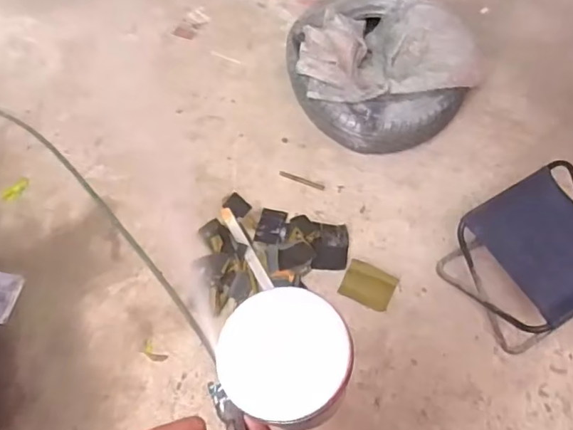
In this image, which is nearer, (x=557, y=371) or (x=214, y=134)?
(x=557, y=371)

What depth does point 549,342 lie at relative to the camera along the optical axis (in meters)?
1.307

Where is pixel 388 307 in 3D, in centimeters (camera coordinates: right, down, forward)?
(27.4, 24.6, 137.6)

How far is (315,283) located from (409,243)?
0.290 meters

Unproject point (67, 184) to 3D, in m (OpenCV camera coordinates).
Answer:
(-0.649, -0.088, 1.631)

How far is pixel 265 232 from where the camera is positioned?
148.6 centimetres

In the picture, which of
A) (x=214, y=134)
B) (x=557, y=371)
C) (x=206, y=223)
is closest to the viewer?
(x=557, y=371)

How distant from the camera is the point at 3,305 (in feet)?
4.850

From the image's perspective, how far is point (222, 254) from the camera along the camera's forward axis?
1.458m

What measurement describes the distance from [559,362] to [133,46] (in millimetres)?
1630

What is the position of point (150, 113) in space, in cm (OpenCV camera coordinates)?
(-42.5, -31.9, 171.8)

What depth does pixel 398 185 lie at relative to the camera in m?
1.548

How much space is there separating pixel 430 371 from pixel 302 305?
109.7cm

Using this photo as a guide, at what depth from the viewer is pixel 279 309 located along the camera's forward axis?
1.058 feet

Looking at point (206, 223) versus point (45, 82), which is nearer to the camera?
point (206, 223)

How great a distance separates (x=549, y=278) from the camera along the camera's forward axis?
114.3cm

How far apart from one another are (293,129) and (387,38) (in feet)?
1.338

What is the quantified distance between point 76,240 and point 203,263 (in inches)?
15.01

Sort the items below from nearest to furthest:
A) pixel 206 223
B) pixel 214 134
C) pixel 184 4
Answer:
pixel 206 223 → pixel 214 134 → pixel 184 4

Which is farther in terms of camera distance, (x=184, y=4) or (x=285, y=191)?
(x=184, y=4)

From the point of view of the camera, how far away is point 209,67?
69.57 inches

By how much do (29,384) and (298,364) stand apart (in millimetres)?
1281

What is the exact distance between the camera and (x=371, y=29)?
1.664m
